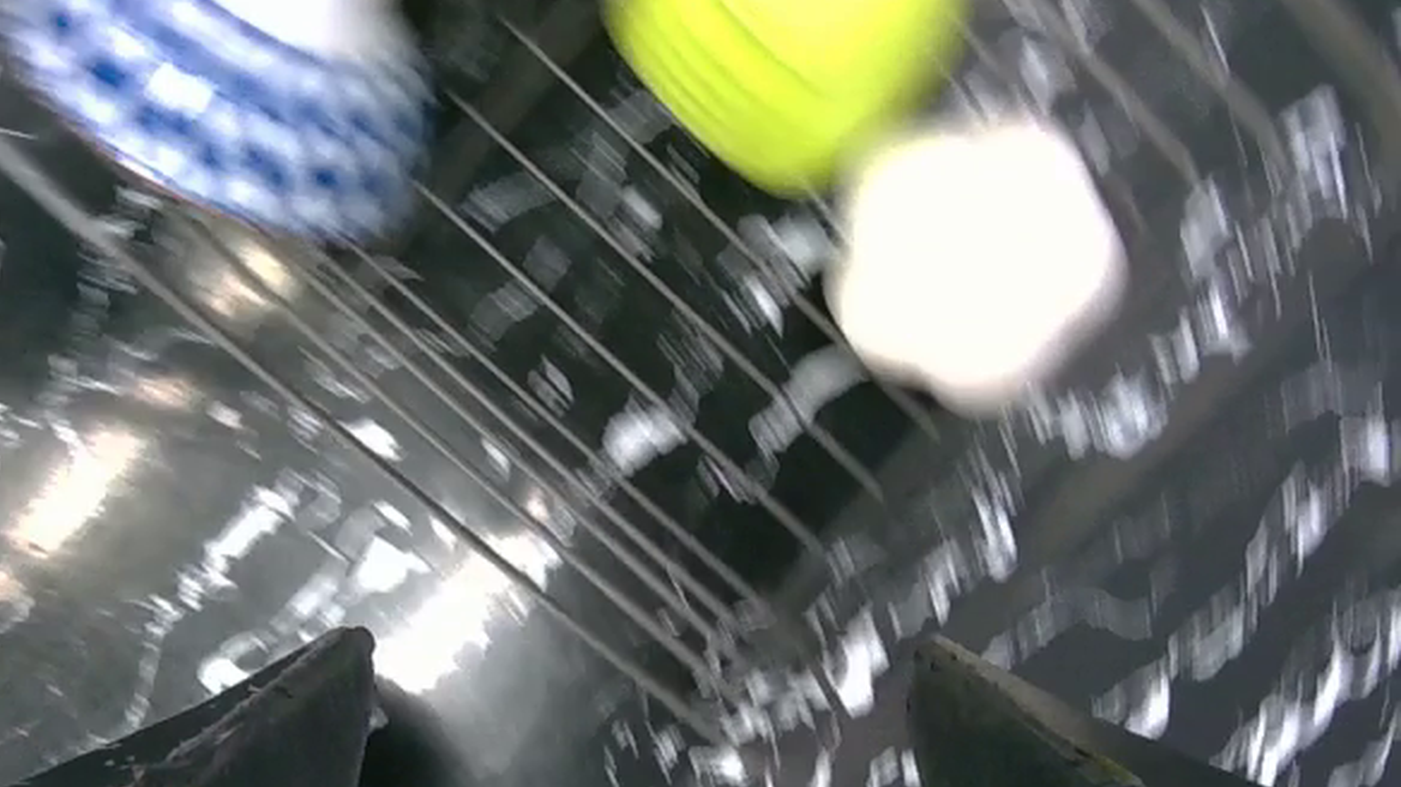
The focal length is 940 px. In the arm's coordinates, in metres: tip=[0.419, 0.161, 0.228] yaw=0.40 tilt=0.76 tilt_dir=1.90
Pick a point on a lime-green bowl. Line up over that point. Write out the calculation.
Lime-green bowl: pixel (780, 51)
Spot straight below the gripper: (603, 525)
Gap right in the picture ≈ 0.053 m
Gap up in the picture ≈ 0.149 m
Picture right, in the arm's axes = (cos(yaw), sin(yaw)) = (cos(0.40), sin(0.40)) = (0.921, 0.389)
Picture up, in the arm's axes = (-sin(yaw), cos(yaw)) = (-0.389, 0.921)
Move = gap right × picture right + gap up × picture up = 0.053 × (0.921, 0.389) + 0.149 × (-0.389, 0.921) = (-0.009, 0.158) m
Goal = tip + move = (0.419, 0.161) + (-0.009, 0.158) = (0.410, 0.319) m
Length of the move = √((-0.009)² + 0.158²) = 0.158 m
Lined up before moving (within 0.02 m)? 0.158 ≥ 0.02, so no
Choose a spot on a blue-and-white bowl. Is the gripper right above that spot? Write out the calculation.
Blue-and-white bowl: pixel (253, 80)
Spot straight below the gripper: (603, 525)
Gap right in the picture ≈ -0.089 m
Gap up in the picture ≈ 0.126 m
Picture right, in the arm's axes = (cos(yaw), sin(yaw)) = (cos(0.40), sin(0.40)) = (0.921, 0.389)
Picture up, in the arm's axes = (-sin(yaw), cos(yaw)) = (-0.389, 0.921)
Move = gap right × picture right + gap up × picture up = -0.089 × (0.921, 0.389) + 0.126 × (-0.389, 0.921) = (-0.131, 0.081) m
Goal = tip + move = (0.419, 0.161) + (-0.131, 0.081) = (0.288, 0.242) m
Length of the move = √((-0.131)² + 0.081²) = 0.154 m
Lined up (within 0.02 m)? 0.154 ≥ 0.02, so no
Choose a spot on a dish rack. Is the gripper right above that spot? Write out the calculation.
Dish rack: pixel (1217, 154)
Spot straight below the gripper: (603, 525)
Gap right in the picture ≈ 0.238 m
Gap up in the picture ≈ 0.141 m
Picture right, in the arm's axes = (cos(yaw), sin(yaw)) = (cos(0.40), sin(0.40)) = (0.921, 0.389)
Picture up, in the arm's axes = (-sin(yaw), cos(yaw)) = (-0.389, 0.921)
Move = gap right × picture right + gap up × picture up = 0.238 × (0.921, 0.389) + 0.141 × (-0.389, 0.921) = (0.164, 0.222) m
Goal = tip + move = (0.419, 0.161) + (0.164, 0.222) = (0.583, 0.383) m
Length of the move = √(0.164² + 0.222²) = 0.276 m
Lined up (within 0.02 m)? 0.276 ≥ 0.02, so no
